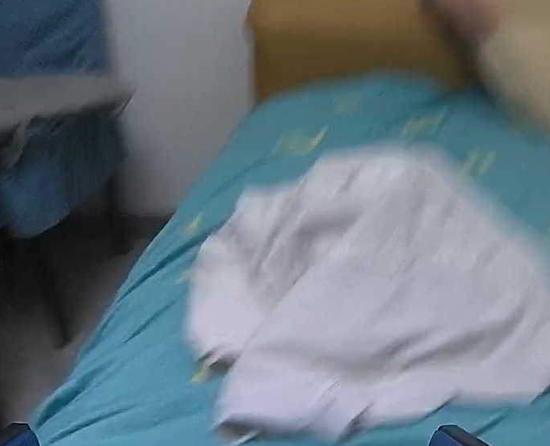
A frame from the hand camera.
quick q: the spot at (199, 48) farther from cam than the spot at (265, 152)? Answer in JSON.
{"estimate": true}

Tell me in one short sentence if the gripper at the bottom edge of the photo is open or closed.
The gripper is open, with its two tips far apart.

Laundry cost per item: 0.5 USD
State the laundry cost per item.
0.5 USD per item

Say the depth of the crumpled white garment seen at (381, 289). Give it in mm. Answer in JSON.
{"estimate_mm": 385}

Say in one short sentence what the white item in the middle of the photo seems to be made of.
It seems to be made of soft fabric.

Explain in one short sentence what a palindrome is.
A palindrome is a word or phrase that reads the same forwards and backwards.

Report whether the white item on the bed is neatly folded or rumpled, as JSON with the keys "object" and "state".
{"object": "white item", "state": "rumpled"}

